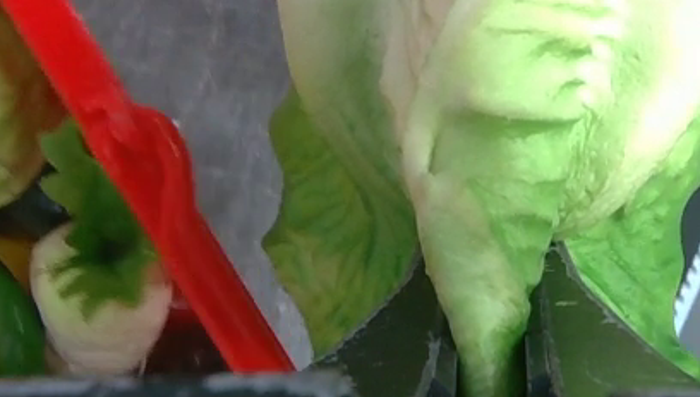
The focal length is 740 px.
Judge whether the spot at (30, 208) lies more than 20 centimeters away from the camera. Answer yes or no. yes
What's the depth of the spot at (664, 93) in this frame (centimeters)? It's 10.4 centimeters away.
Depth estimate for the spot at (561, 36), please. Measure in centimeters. The camera is 9.3 centimeters from the spot at (561, 36).
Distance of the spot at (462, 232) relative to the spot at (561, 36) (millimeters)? They're about 29 millimeters apart.
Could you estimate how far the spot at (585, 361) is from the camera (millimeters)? It's roughly 75 millimeters from the lens.
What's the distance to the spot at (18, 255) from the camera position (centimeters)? Close to 32.5 centimeters.
